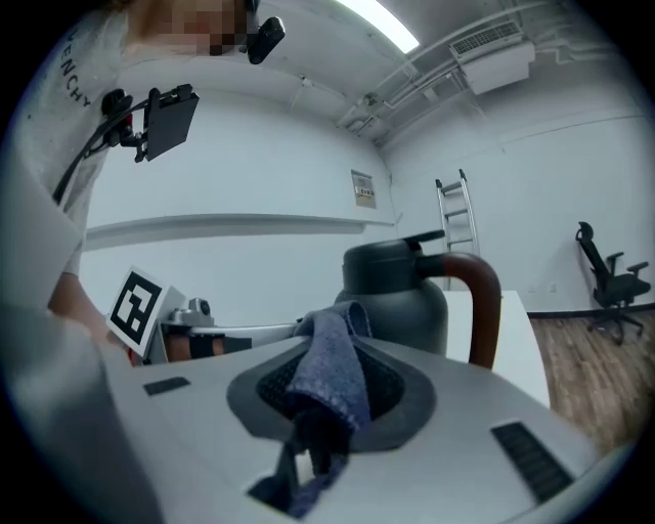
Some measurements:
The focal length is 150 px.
hey which is further back, the point at (312,276) or the point at (231,261)
Answer: point at (312,276)
depth from camera for the point at (305,198)
Measure in metres. Digits only.
Answer: 1.57
From the camera's point of view, which is nearer: the point at (234,140) or the point at (290,143)?
Answer: point at (234,140)
What's the distance from my viewpoint to the point at (311,159) in metres? Digits only.
Answer: 1.65
Where along the depth axis is the point at (208,289), counting from the camera in metres? Digits only.
Answer: 1.12
